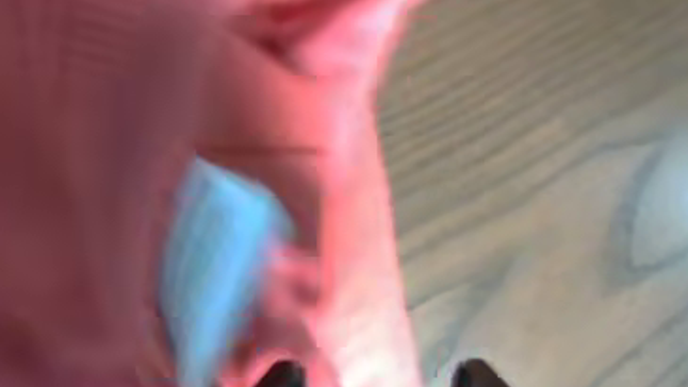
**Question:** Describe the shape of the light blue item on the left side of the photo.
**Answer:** It looks like an elongated, roughly rectangular shape, tilted at a slant.

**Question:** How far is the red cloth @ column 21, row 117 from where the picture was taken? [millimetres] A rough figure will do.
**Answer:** 149 mm

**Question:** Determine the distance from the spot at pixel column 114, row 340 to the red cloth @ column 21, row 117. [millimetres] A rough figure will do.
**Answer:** 58 mm

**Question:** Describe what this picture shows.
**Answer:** A blurry close-up shows a pinkish-red, cloth-like item with a light blue object against it on the left, beside a wood-grain surface on the right, with two dark tips at the bottom edge that are likely the gripper's.

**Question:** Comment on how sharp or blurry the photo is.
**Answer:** The photo is quite blurry, especially on the left side.

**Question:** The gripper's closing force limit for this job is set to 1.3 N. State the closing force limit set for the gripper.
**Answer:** The closing force limit is 1.3 N.

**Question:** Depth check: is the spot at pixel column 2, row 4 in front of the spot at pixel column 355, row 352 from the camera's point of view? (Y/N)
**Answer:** Y

